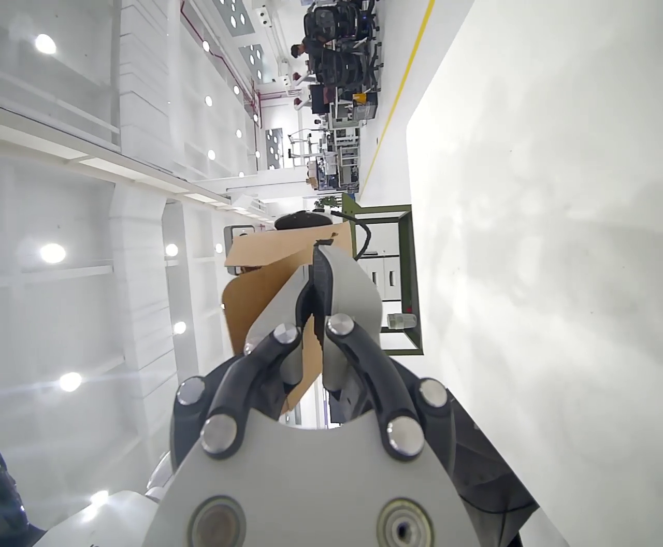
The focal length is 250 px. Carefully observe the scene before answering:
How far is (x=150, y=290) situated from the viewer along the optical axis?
12.610ft

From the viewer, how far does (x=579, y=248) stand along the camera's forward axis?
0.624ft

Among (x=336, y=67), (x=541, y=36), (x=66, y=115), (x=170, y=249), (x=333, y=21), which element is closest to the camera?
(x=541, y=36)

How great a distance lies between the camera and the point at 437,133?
0.441 metres

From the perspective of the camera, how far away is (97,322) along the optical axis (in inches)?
129.35

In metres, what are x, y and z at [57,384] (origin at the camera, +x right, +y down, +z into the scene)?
(-3.181, 1.438, 2.768)

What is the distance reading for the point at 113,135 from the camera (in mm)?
3188

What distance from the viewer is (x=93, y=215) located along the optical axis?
127.53 inches

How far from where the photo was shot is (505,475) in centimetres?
47.9

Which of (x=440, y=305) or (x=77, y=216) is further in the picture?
(x=77, y=216)

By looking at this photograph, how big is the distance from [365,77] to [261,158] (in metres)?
3.822

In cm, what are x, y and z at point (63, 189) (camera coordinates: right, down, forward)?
(-316.9, -93.7, 287.9)

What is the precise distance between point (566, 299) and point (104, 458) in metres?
5.223

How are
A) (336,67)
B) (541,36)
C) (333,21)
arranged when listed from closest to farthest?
(541,36)
(333,21)
(336,67)

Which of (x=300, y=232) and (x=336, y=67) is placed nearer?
(x=300, y=232)

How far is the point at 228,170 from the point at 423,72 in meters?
4.552

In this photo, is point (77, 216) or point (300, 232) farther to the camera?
point (77, 216)

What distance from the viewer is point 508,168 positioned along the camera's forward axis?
268mm

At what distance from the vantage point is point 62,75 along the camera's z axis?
255.5cm

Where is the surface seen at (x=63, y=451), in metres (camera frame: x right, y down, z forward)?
(-3.180, 2.320, 2.748)

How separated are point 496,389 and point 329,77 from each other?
13.916 feet

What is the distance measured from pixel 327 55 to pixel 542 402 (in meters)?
4.339

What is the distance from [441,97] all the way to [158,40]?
5252 millimetres
